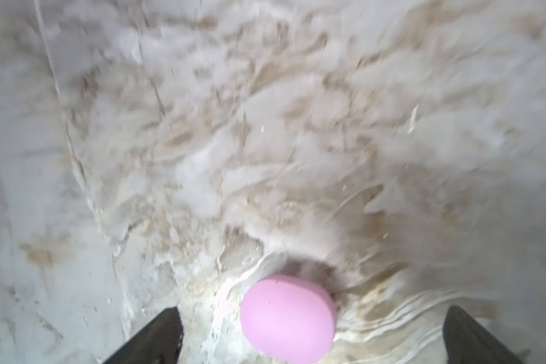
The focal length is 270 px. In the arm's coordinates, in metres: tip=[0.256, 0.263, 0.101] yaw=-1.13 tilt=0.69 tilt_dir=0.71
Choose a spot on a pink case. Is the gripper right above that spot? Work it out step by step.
Pink case: pixel (287, 319)
Spot straight below the gripper: (343, 278)
Gap right in the picture ≈ -0.033 m
Gap up in the picture ≈ -0.022 m
Picture right, in the arm's axes = (cos(yaw), sin(yaw)) = (cos(-1.13), sin(-1.13)) = (0.427, -0.904)
Picture up, in the arm's axes = (-sin(yaw), cos(yaw)) = (0.904, 0.427)
Move = gap right × picture right + gap up × picture up = -0.033 × (0.427, -0.904) + (-0.022) × (0.904, 0.427) = (-0.034, 0.020) m
Target = tip + move = (0.256, 0.263) + (-0.034, 0.020) = (0.222, 0.283) m
Length of the move = √((-0.034)² + 0.020²) = 0.039 m
Lined up (within 0.02 m)? 0.039 ≥ 0.02, so no
